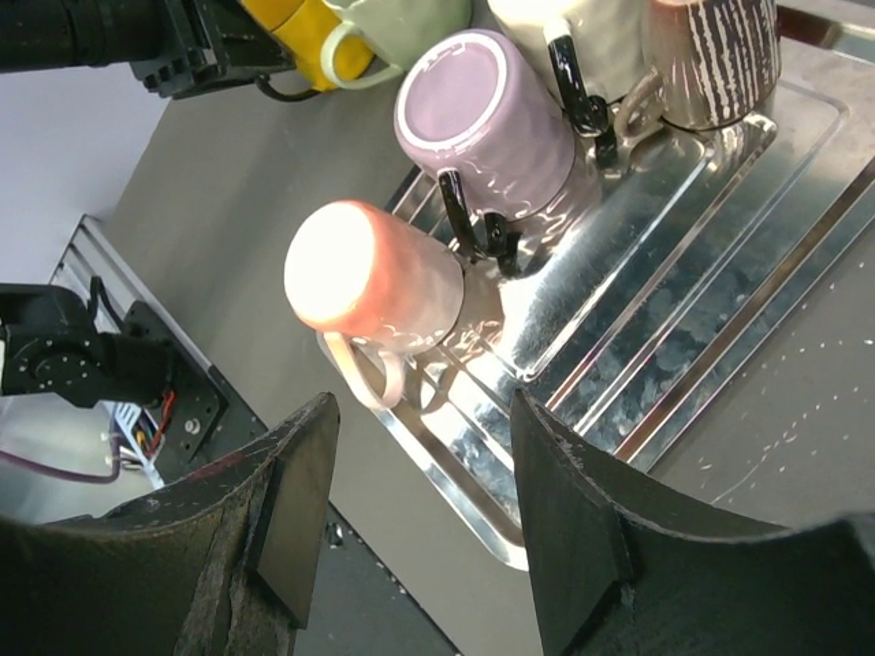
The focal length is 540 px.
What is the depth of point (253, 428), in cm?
45.3
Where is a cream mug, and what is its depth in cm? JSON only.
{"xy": [372, 283], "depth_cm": 30.1}
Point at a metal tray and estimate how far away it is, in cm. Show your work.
Location: (661, 269)
Edges: (562, 190), (739, 365)
Span in the image = √((739 − 562)² + (365 − 190)²) = 249 px
True span ≈ 15.0 cm
Depth = focal length × true span / span in the image = 540 × 15.0 / 249 = 32.5 cm
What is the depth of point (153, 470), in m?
0.51
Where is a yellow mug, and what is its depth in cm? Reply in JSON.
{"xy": [298, 23], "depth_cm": 40.1}
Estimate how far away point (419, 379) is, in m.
0.38
